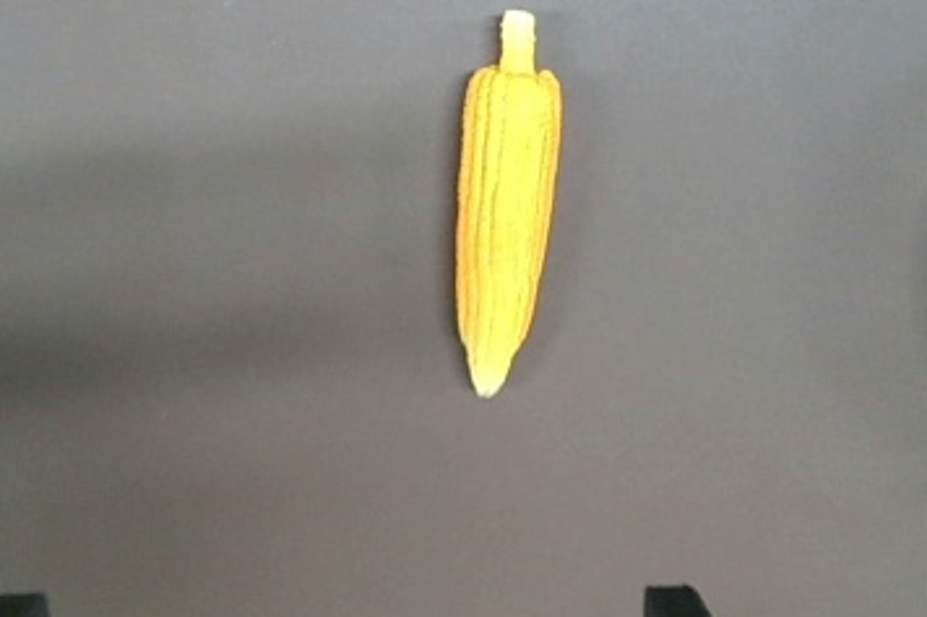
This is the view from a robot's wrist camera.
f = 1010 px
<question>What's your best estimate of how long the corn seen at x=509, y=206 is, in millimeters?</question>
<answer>about 208 mm</answer>
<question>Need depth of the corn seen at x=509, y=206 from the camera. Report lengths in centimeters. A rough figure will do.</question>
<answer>about 53 cm</answer>
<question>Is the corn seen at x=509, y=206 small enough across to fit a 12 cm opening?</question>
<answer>yes</answer>
